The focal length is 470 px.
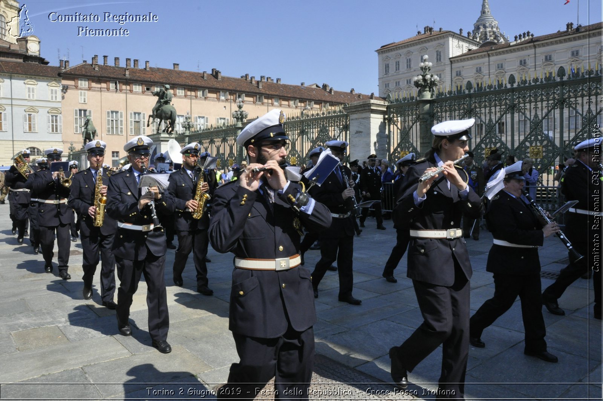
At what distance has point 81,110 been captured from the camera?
1911 inches

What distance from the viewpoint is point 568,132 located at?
447 inches

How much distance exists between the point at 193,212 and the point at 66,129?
48.8 metres

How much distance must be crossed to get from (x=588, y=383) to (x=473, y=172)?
27.6ft

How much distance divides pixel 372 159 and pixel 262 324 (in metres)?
11.7

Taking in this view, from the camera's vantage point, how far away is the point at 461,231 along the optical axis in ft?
11.8

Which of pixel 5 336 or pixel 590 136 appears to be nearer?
pixel 5 336

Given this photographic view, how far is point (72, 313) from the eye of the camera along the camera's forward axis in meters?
5.98

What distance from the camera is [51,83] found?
1957 inches

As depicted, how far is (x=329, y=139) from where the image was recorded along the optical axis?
16.9 meters

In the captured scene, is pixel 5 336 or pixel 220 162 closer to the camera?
pixel 5 336

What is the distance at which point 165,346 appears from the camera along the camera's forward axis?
4.54m

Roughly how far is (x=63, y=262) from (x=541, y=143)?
11.2 meters

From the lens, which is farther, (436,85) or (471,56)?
(471,56)

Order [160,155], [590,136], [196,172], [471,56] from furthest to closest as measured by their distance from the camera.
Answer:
[471,56]
[160,155]
[590,136]
[196,172]

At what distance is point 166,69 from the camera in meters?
54.4

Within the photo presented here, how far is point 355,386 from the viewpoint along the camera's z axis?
377cm

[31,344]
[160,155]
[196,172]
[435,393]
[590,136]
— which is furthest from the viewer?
[160,155]

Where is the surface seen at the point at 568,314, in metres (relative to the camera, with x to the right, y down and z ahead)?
(3.14, 1.34, 5.50)

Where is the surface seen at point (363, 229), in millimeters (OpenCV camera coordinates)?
(1818, 835, 13586)

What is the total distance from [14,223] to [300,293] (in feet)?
45.6

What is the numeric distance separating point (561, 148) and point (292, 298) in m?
10.8

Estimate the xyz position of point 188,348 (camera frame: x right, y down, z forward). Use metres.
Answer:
(-1.13, 1.48, 4.65)
